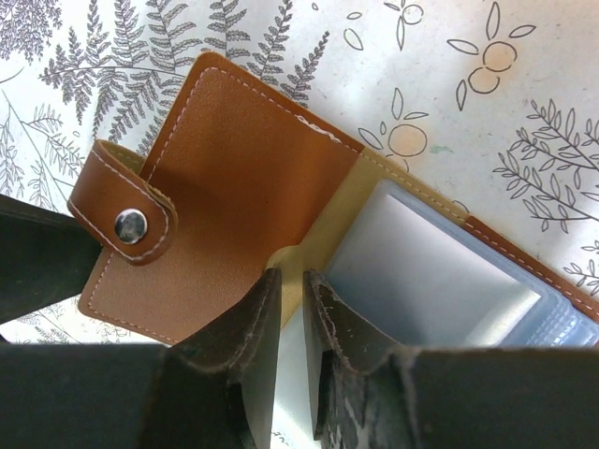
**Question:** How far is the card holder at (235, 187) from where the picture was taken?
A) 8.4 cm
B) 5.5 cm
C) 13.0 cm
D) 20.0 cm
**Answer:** C

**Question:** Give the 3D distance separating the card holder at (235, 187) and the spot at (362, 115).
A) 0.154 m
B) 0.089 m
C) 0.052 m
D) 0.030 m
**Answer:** C

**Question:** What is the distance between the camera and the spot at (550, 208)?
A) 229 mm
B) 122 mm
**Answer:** B

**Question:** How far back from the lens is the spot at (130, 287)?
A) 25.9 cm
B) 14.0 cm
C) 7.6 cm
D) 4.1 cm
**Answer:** B

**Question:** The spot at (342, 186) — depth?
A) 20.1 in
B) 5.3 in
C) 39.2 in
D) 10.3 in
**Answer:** B

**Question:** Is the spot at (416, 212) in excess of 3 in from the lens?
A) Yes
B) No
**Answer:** A

